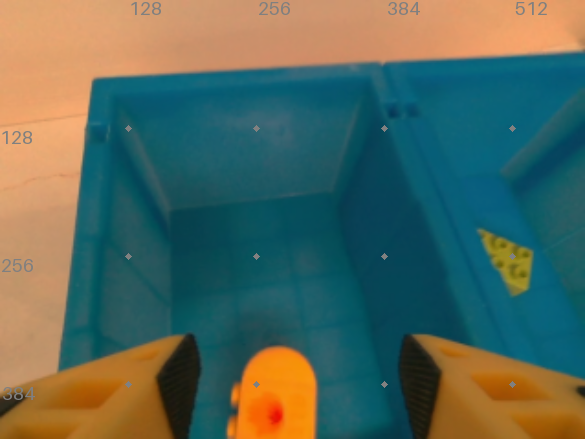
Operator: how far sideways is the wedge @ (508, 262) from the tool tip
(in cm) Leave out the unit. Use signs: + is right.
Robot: +14.6
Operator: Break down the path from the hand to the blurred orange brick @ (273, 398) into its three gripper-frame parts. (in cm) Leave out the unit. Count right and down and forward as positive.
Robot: (-1.2, +8.7, +5.4)
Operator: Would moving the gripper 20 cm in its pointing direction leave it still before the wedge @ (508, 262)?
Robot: No.
